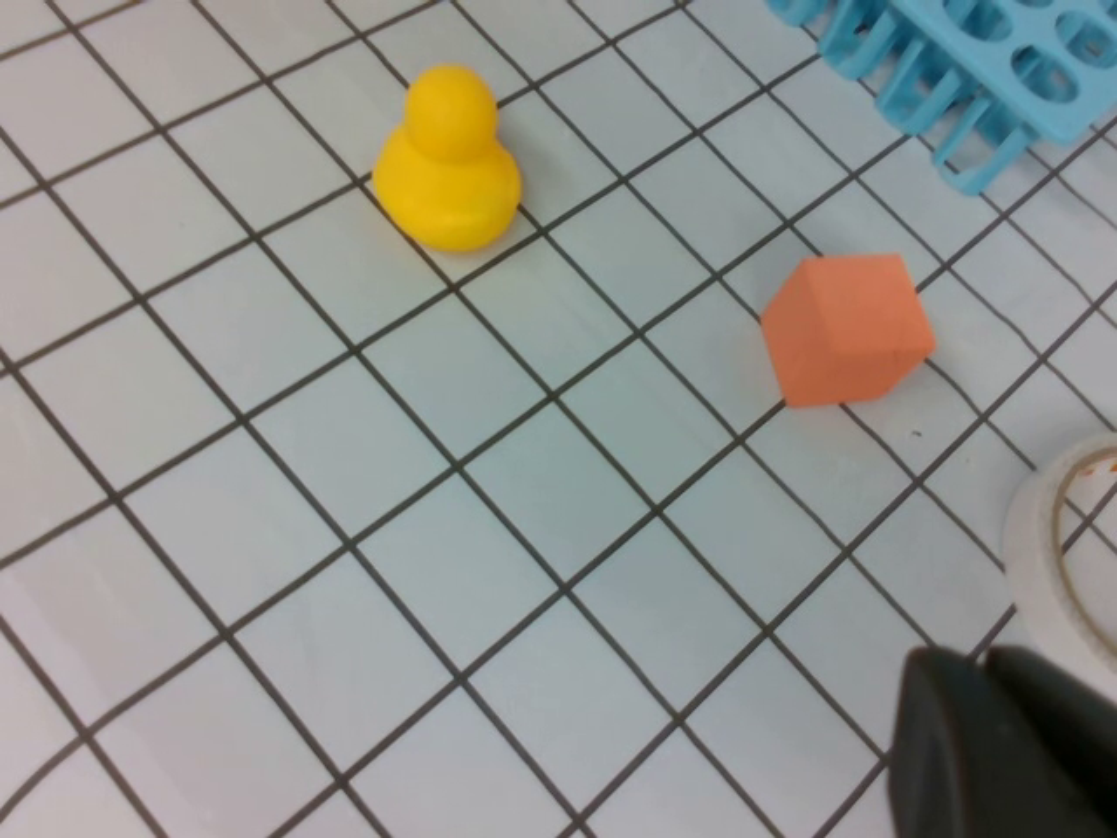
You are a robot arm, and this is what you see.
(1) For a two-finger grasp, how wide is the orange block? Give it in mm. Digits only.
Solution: 49
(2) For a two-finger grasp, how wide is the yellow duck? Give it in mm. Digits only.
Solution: 45
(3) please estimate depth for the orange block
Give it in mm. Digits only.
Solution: 330
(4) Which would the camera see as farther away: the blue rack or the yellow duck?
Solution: blue rack
